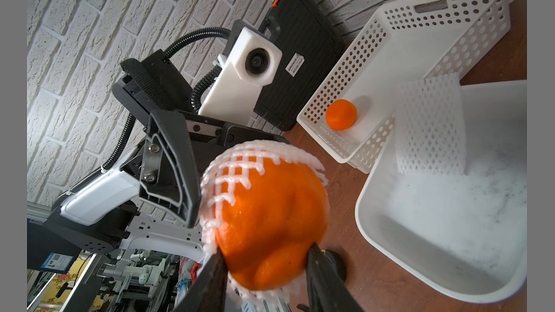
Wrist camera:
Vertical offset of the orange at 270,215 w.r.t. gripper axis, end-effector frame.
2.3 centimetres up
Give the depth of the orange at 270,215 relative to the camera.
8.7 centimetres
